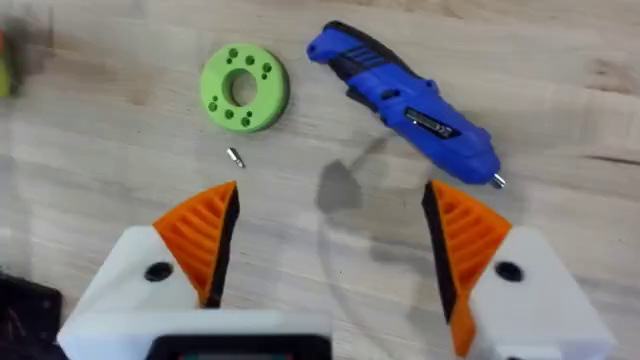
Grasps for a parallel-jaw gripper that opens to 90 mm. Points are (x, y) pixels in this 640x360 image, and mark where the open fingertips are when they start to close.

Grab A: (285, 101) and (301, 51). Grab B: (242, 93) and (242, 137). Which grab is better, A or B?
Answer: B

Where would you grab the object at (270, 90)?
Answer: [[247, 88], [262, 38]]

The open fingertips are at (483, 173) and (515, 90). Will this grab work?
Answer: No

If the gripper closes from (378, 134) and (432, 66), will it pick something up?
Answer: Yes

